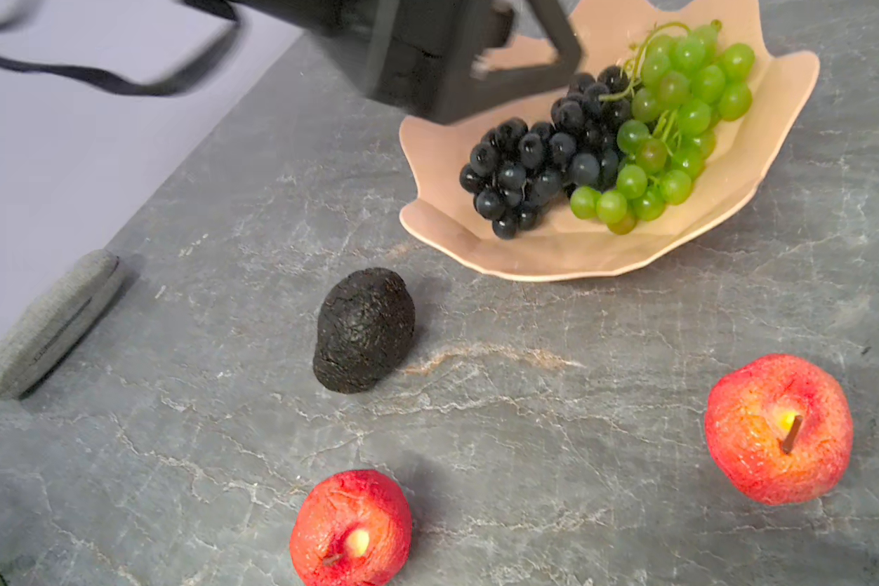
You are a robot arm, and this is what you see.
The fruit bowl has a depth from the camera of 310 mm.
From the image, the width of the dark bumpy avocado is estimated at 60 mm.
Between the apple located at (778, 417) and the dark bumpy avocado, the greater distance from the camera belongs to the dark bumpy avocado.
